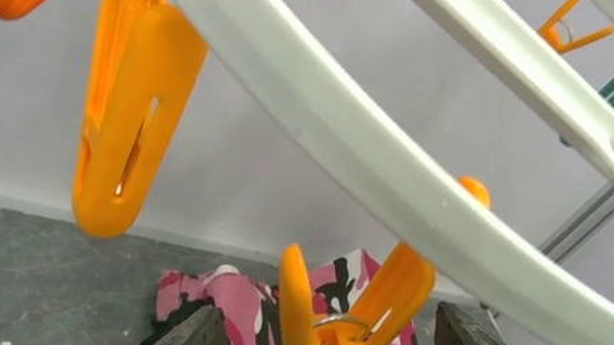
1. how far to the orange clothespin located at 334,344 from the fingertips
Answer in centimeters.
1.0 cm
